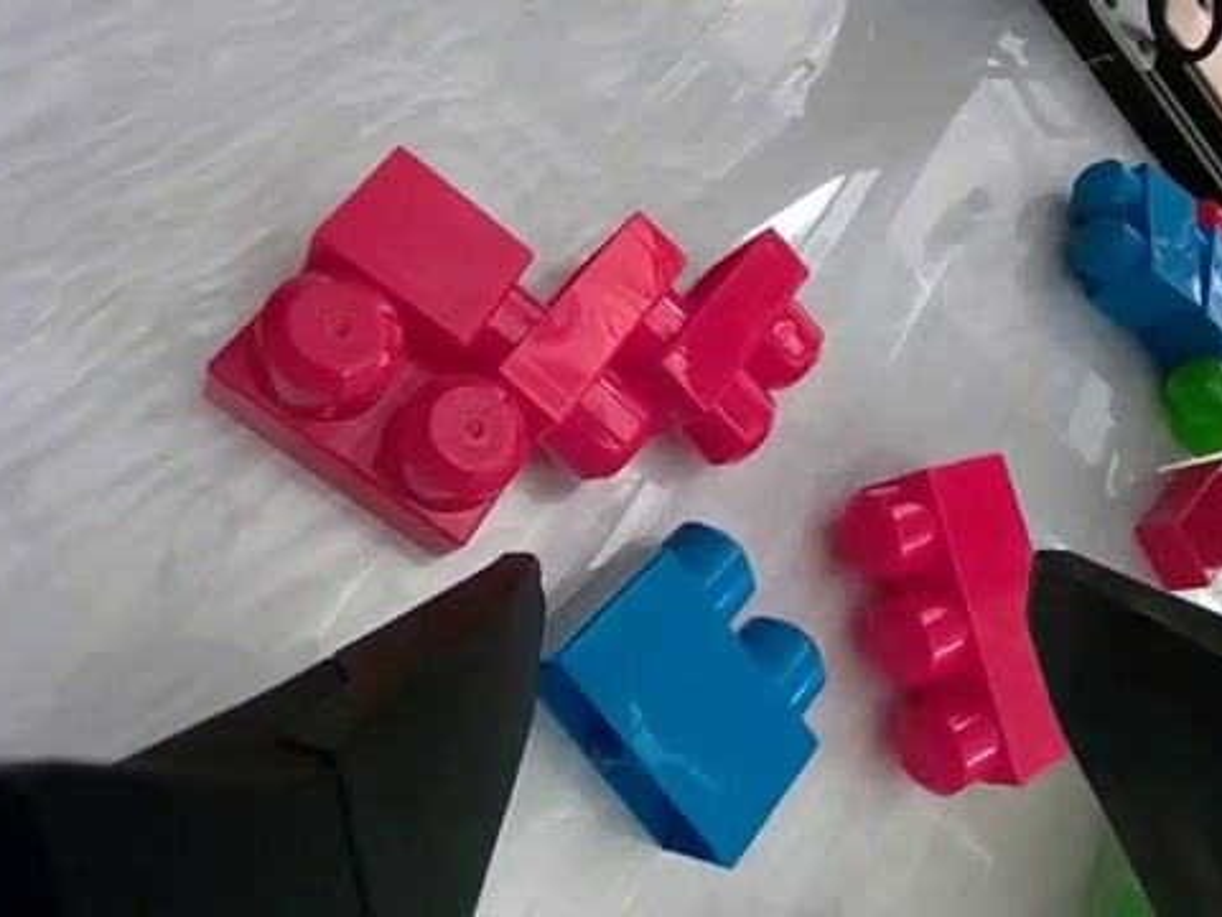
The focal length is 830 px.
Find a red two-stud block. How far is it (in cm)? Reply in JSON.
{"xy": [400, 370], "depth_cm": 18.1}
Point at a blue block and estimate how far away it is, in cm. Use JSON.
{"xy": [678, 696], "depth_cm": 18.5}
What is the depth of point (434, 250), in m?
0.183
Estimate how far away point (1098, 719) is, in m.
0.090
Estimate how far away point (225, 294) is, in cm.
18.6
